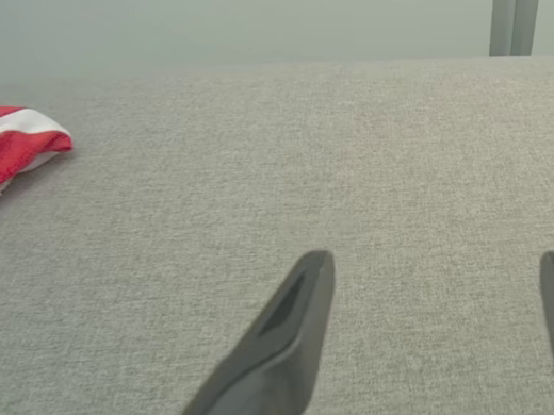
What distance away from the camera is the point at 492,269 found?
0.211 meters

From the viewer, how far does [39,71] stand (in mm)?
847

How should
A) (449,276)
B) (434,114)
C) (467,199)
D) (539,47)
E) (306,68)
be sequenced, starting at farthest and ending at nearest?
(539,47)
(306,68)
(434,114)
(467,199)
(449,276)

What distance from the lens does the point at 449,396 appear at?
0.173 meters

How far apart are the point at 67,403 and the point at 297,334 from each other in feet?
0.503

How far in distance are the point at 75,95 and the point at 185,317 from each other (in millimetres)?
277

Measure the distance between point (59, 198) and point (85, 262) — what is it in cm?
6.3

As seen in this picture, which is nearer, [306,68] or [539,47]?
[306,68]

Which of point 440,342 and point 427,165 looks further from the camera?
point 427,165

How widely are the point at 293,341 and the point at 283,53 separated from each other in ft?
2.403

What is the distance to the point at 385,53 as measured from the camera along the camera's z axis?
74.6 cm

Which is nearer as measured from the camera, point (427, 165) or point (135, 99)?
point (427, 165)

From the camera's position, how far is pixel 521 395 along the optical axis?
6.53 inches

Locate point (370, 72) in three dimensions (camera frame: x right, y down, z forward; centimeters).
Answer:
(7.3, -10.7, 41.0)

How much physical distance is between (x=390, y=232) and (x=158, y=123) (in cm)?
19.3

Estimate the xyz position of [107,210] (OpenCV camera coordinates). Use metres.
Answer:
(-0.083, 0.002, 0.296)

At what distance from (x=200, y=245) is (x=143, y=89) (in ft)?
0.701

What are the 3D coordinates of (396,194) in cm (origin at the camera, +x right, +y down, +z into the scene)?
(6.1, -0.7, 26.4)

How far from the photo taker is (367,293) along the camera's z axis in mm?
215

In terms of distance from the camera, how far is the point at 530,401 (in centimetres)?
16.4

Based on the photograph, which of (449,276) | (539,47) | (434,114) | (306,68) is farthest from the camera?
(539,47)

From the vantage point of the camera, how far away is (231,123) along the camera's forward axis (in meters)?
0.356

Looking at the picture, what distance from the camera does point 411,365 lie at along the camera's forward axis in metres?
0.185
